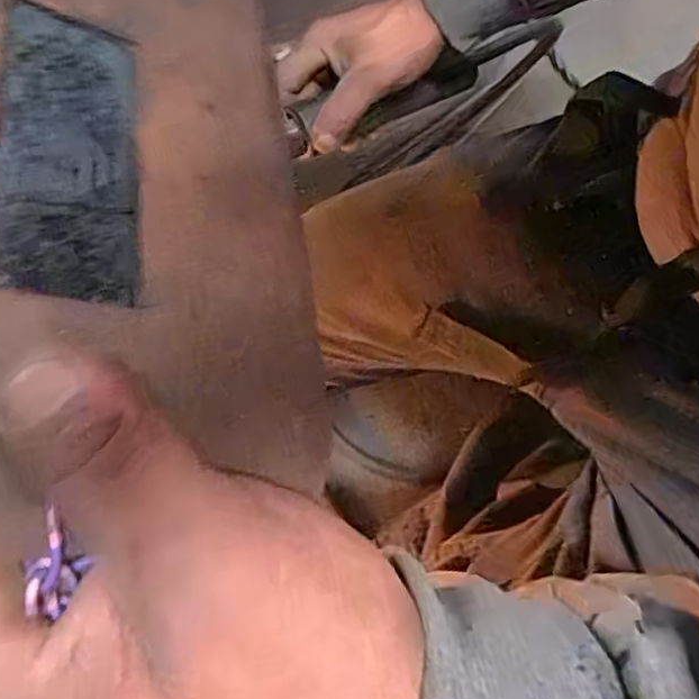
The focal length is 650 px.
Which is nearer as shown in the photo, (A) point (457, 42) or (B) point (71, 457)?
(B) point (71, 457)

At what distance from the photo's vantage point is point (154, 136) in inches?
7.51

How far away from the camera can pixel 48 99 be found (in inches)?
6.64

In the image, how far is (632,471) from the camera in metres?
0.355

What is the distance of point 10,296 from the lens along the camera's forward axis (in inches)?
5.67

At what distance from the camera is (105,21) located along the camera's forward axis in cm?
18.9

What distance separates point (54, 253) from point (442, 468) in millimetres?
582

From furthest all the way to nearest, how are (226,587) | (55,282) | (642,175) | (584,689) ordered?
(642,175), (584,689), (55,282), (226,587)

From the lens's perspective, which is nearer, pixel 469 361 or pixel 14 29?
pixel 14 29

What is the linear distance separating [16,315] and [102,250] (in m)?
0.034

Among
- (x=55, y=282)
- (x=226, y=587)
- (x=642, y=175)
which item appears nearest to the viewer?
(x=226, y=587)

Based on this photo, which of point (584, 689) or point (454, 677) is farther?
point (584, 689)

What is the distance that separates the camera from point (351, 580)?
0.471 ft

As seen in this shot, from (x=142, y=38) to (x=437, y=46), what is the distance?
0.279 m

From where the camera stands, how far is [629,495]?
0.340 metres

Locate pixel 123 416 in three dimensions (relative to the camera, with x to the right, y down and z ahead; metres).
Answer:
(-0.047, 0.013, 0.132)

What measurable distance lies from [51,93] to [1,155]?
1.16 inches

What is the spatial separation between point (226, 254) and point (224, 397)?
0.043m

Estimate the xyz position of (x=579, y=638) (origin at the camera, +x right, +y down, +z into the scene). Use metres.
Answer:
(0.057, 0.071, 0.194)

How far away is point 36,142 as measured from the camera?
6.41 inches

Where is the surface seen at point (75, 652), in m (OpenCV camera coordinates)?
(-0.052, 0.055, 0.130)

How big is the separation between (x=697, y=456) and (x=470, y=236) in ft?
0.614

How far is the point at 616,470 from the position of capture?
357 mm
